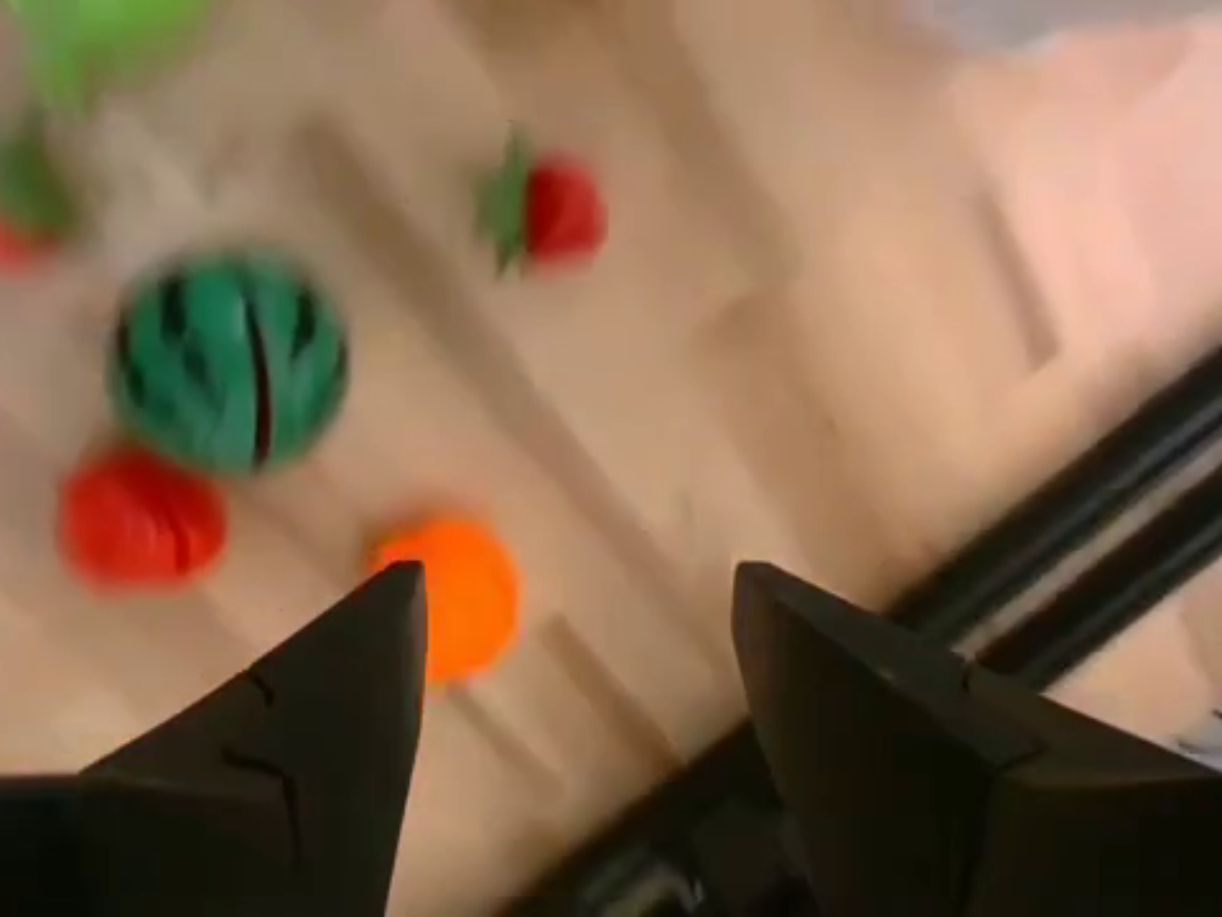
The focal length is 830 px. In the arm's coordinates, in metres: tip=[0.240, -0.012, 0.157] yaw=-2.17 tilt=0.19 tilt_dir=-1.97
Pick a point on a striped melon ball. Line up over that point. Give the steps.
Striped melon ball: at (230, 357)
Going straight down, the gripper lands at: (460, 342)
Error right in the picture ≈ -0.062 m
Error up in the picture ≈ 0.010 m
Picture right, in the arm's axes = (cos(yaw), sin(yaw)) = (cos(-2.17), sin(-2.17)) = (-0.564, -0.826)
Picture up, in the arm's axes = (-sin(yaw), cos(yaw)) = (0.826, -0.564)
Move = error right × picture right + error up × picture up = -0.062 × (-0.564, -0.826) + 0.010 × (0.826, -0.564) = (0.043, 0.046) m
Goal = tip + move = (0.240, -0.012) + (0.043, 0.046) = (0.283, 0.034) m
Distance to move = √(0.043² + 0.046²) = 0.063 m
Lined up before moving (within 0.02 m)? 0.063 ≥ 0.02, so no
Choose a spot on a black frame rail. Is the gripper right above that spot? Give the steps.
Black frame rail: at (1139, 459)
Going straight down, the gripper lands at: (460, 342)
Error right in the picture ≈ 0.278 m
Error up in the picture ≈ -0.058 m
Picture right, in the arm's axes = (cos(yaw), sin(yaw)) = (cos(-2.17), sin(-2.17)) = (-0.564, -0.826)
Picture up, in the arm's axes = (-sin(yaw), cos(yaw)) = (0.826, -0.564)
Move = error right × picture right + error up × picture up = 0.278 × (-0.564, -0.826) + (-0.058) × (0.826, -0.564) = (-0.205, -0.197) m
Goal = tip + move = (0.240, -0.012) + (-0.205, -0.197) = (0.035, -0.209) m
Distance to move = √((-0.205)² + (-0.197)²) = 0.284 m
Lined up (within 0.02 m)? 0.284 ≥ 0.02, so no
